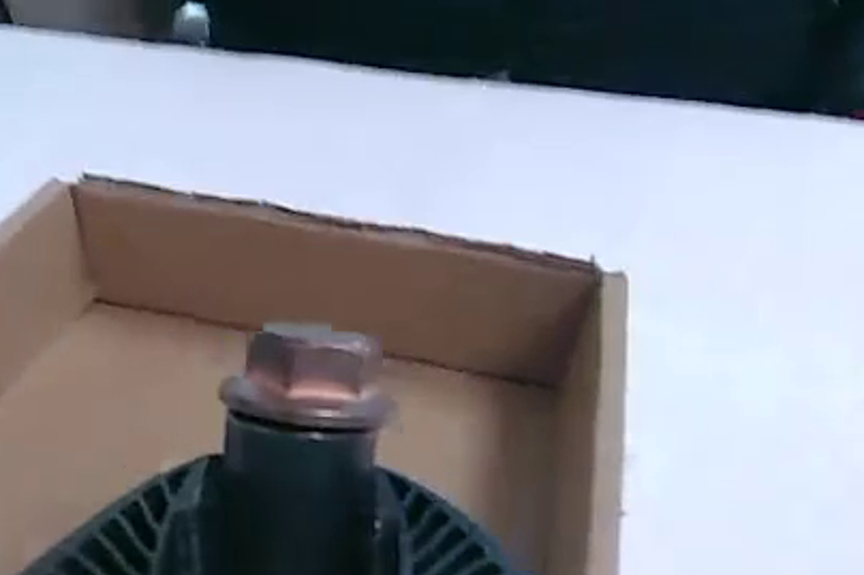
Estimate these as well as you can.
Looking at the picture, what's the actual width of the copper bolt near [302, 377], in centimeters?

1.7 centimetres.

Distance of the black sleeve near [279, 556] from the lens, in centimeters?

11.7 centimetres.

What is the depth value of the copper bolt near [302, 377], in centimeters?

11.6 centimetres.

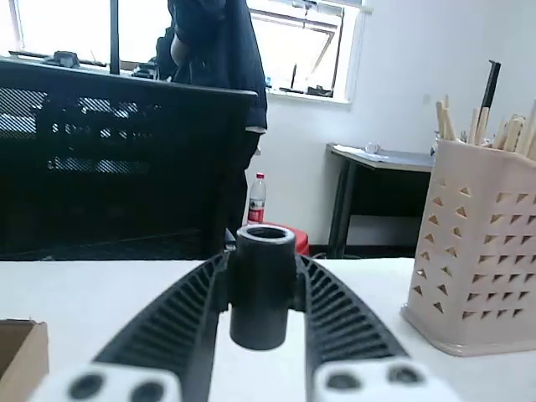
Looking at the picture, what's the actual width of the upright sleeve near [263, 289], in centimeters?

2.0 centimetres.

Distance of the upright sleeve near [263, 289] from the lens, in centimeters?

11.7 centimetres.

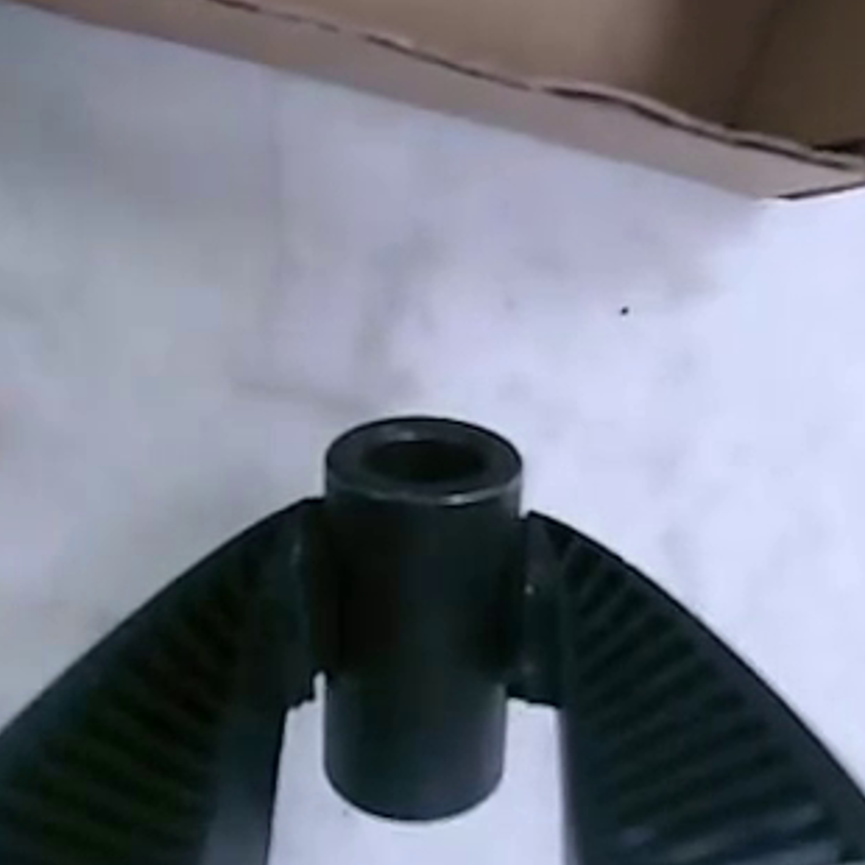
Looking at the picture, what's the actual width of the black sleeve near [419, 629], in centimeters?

2.1 centimetres.

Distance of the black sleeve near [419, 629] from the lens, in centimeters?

12.3 centimetres.

